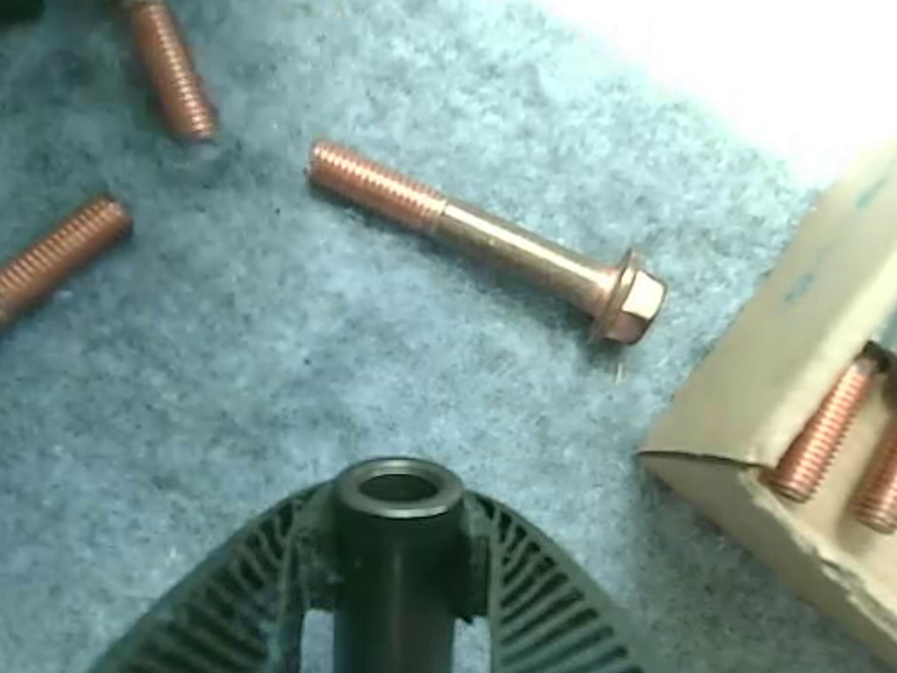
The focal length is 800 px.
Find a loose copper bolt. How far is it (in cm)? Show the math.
Pixel: (482, 240)
Endpoints: (323, 140), (656, 316)
Apparent size = sqrt((656 - 323)^2 + (316 - 140)^2) = 377 px
Real size ≈ 7.4 cm
Depth = focal length * real size / apparent size = 800 * 7.4 / 377 = 15.7 cm
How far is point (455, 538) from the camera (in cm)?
11.5
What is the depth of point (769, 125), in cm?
17.2
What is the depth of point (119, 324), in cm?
15.6
